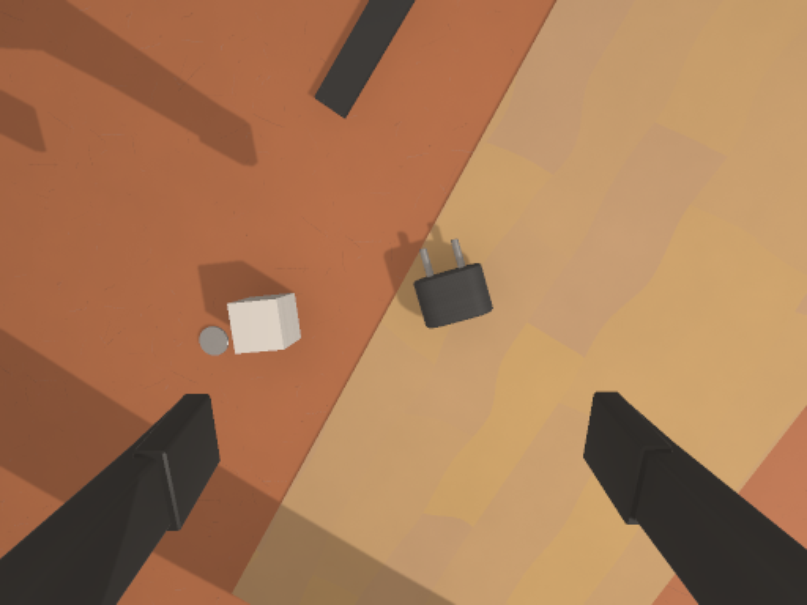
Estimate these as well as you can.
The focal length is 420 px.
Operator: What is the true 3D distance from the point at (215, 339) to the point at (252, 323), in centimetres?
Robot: 5.1cm.
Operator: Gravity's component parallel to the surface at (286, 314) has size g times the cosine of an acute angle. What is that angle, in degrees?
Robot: 1 degree.
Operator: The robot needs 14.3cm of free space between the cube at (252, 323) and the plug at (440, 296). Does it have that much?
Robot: Nope.
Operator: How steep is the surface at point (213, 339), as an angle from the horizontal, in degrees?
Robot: 0 degrees.
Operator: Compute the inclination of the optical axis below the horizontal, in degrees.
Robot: 80 degrees.
